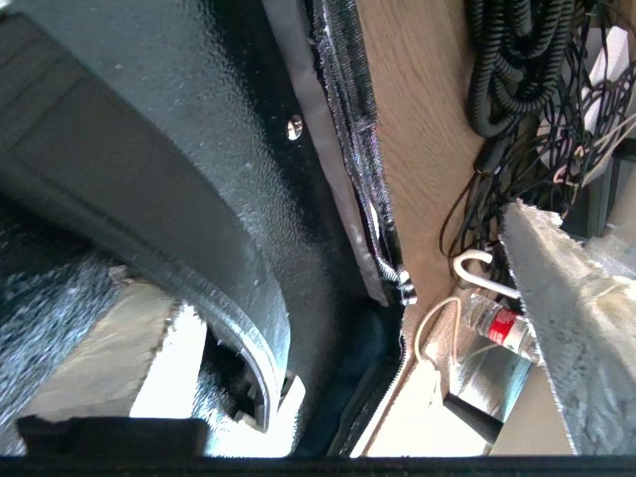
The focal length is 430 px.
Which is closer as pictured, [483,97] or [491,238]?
[483,97]

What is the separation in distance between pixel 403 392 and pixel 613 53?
0.62 m

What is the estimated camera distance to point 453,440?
3.206ft

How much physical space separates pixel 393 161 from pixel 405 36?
4.89 inches

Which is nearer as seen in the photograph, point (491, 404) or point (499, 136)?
point (499, 136)

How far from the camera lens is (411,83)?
1.401 ft

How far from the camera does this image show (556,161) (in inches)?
25.92

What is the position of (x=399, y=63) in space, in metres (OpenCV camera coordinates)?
(0.078, -0.167, 0.404)

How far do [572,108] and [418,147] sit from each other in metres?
0.32

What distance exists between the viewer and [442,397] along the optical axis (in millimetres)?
853

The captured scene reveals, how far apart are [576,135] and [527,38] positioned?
247 millimetres

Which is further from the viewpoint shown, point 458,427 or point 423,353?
point 458,427

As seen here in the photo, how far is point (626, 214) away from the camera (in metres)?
0.77

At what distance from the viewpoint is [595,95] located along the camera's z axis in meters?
0.64

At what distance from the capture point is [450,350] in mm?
788

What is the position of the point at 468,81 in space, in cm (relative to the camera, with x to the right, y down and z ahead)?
(17.6, -18.3, 49.2)

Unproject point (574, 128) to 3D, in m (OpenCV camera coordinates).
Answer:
(0.390, -0.168, 0.634)

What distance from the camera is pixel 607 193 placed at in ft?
2.82

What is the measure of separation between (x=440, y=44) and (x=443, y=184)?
0.18 metres

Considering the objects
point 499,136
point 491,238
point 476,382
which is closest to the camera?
point 499,136

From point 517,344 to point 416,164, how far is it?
394mm

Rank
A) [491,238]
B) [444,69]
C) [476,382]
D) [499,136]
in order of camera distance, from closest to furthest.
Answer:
[444,69]
[499,136]
[491,238]
[476,382]

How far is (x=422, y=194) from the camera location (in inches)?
20.80
